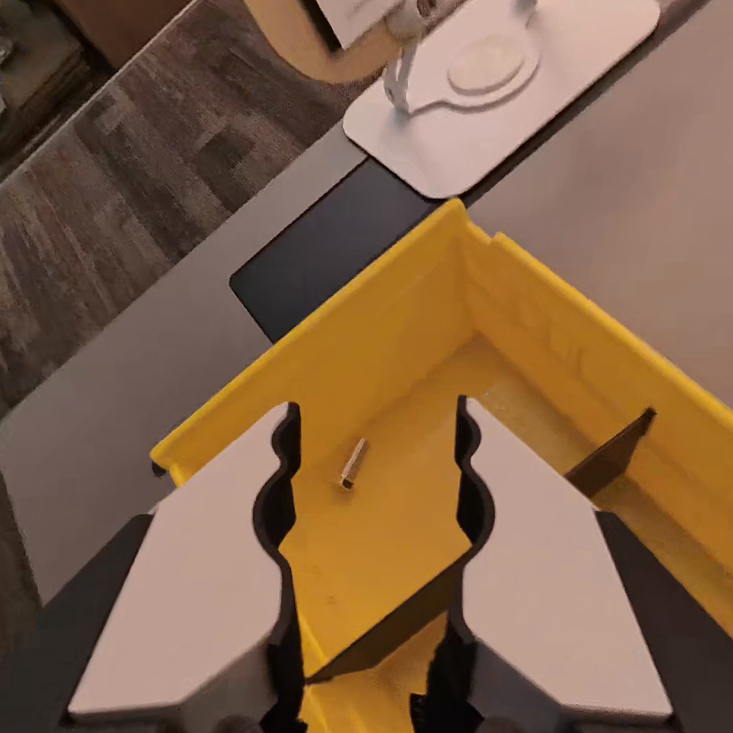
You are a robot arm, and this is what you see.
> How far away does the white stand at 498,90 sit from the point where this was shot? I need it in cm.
45.0 centimeters.
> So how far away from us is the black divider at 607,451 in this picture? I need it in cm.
22.6 centimeters.
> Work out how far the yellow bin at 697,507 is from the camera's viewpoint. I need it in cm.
23.4 centimeters.
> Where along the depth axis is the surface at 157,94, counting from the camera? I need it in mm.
2231 millimeters.
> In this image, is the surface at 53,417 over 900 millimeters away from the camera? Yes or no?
No.
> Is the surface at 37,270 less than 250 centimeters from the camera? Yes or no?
Yes.
